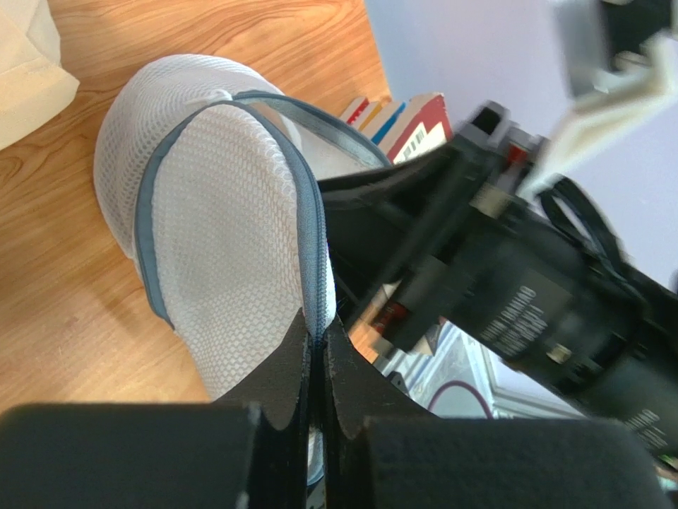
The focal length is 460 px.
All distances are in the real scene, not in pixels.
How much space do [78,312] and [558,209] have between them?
0.292 m

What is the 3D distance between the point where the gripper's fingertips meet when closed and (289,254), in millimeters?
24

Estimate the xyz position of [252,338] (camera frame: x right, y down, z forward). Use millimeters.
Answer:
(-33, 32, 173)

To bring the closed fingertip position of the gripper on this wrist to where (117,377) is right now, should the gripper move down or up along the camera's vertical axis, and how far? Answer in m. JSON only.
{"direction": "down", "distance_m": 0.069}

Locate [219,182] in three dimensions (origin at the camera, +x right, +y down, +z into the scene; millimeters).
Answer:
(-47, -28, 178)

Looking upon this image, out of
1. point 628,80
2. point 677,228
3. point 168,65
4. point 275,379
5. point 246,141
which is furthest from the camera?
point 677,228

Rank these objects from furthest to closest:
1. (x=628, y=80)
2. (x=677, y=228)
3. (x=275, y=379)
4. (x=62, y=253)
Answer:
(x=677, y=228), (x=62, y=253), (x=628, y=80), (x=275, y=379)

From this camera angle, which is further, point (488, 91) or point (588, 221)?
point (488, 91)

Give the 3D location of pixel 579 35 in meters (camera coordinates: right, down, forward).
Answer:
(0.072, -0.066, 0.140)

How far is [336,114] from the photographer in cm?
47.3

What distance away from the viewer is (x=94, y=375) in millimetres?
310

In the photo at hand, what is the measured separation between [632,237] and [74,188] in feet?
1.903

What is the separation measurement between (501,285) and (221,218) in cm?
10.9

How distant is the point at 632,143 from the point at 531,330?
42.4 centimetres

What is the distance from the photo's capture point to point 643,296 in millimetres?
165

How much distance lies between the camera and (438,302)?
0.173m

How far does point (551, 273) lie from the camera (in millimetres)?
165

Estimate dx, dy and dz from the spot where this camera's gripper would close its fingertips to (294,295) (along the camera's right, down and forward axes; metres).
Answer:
(-0.009, -0.006, 0.007)

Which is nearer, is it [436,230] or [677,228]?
[436,230]

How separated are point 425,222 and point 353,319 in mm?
52

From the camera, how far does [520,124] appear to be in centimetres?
52.7

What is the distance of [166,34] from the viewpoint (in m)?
0.331

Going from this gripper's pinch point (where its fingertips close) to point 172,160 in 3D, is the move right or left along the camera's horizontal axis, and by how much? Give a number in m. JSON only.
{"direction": "left", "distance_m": 0.065}

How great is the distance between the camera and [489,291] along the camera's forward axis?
171 millimetres

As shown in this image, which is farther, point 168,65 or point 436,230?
point 168,65

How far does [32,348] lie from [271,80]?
0.929ft

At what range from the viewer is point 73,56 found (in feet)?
0.937
